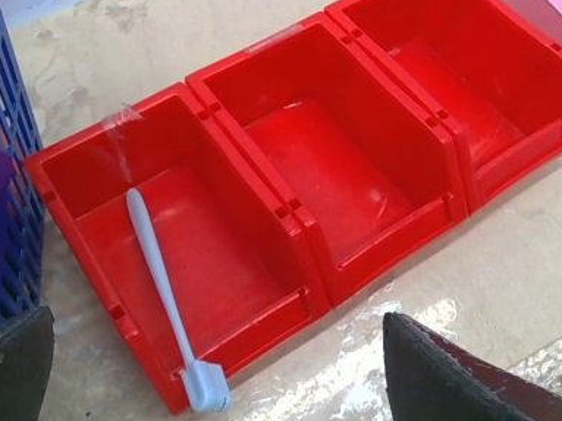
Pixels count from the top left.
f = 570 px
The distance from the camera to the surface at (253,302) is 0.394 m.
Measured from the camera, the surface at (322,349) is 0.385 m away.
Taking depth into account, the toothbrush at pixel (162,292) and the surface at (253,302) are 0.068 m apart.
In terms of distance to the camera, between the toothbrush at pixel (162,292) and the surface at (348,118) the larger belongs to the surface at (348,118).
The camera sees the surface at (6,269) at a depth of 0.308 m.
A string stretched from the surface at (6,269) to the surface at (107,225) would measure 0.114 m.
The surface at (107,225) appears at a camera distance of 0.417 m.
